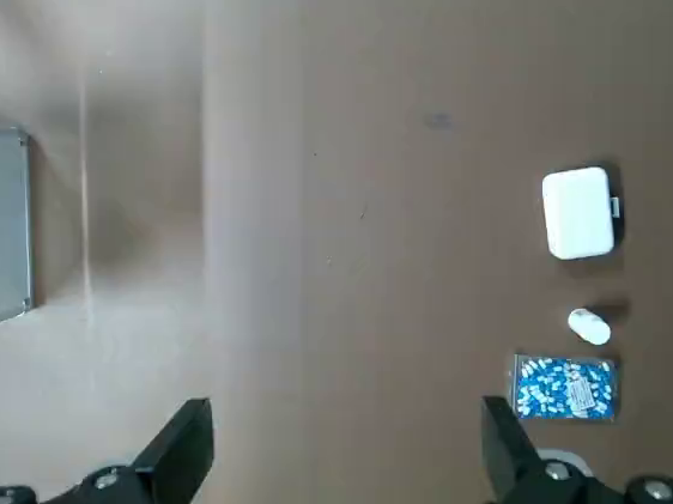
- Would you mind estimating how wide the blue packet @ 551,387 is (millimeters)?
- About 82 mm.
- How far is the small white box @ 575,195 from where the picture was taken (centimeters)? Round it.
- The depth is 57 cm.
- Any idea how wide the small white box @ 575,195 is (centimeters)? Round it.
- Around 8 cm, I'd say.
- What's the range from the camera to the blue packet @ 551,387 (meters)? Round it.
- 0.62 m, roughly.
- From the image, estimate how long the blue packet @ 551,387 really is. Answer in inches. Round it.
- It comes to about 6 in.
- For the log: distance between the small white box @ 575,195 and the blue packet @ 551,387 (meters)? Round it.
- I get 0.26 m.
